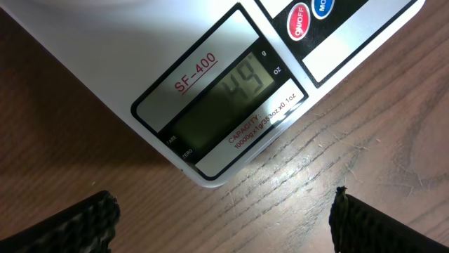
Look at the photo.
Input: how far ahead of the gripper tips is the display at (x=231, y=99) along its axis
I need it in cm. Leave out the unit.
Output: 3
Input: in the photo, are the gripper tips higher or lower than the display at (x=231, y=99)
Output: Lower.
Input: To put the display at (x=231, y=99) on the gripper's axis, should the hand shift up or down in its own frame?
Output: up
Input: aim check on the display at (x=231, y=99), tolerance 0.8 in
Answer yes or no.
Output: No.
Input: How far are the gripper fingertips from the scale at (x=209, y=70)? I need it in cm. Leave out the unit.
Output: 6
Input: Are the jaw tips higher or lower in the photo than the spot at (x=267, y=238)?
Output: Higher.
